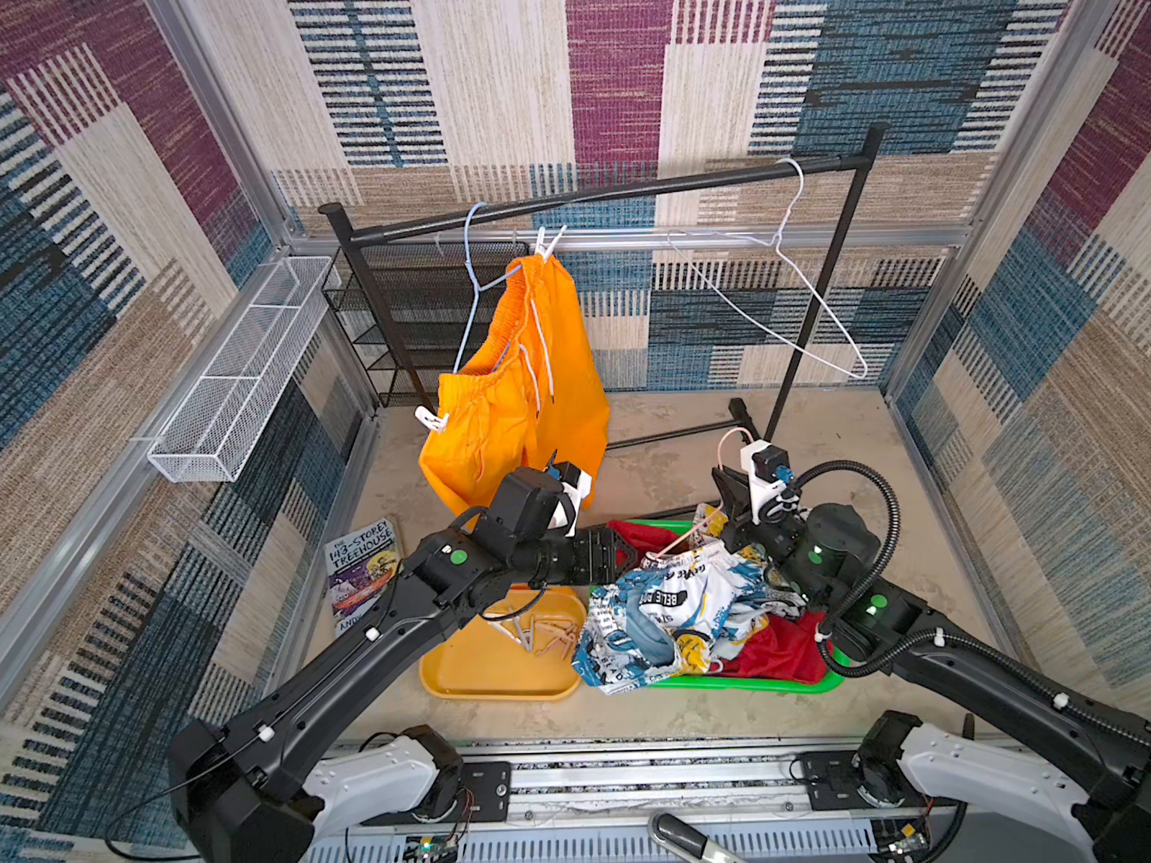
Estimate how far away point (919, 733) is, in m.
0.65
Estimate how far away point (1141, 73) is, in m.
0.67
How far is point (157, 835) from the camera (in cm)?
67.7
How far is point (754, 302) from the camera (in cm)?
109.7
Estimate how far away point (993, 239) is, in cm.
93.8
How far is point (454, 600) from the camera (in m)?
0.48
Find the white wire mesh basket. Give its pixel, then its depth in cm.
(214, 430), 72.1 cm
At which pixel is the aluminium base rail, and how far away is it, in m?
(760, 803), 0.742 m
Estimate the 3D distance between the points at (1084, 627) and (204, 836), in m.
1.04
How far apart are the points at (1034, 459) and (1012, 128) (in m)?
0.51
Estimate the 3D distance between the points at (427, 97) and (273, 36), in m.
0.20
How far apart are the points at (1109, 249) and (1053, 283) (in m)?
0.09
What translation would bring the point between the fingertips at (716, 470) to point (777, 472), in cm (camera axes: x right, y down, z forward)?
3.9, -0.3, -13.8
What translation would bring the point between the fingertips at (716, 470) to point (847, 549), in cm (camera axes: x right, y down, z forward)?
8.8, 6.7, -19.8
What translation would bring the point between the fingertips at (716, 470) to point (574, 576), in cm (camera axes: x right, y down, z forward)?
-18.1, 12.0, -8.5
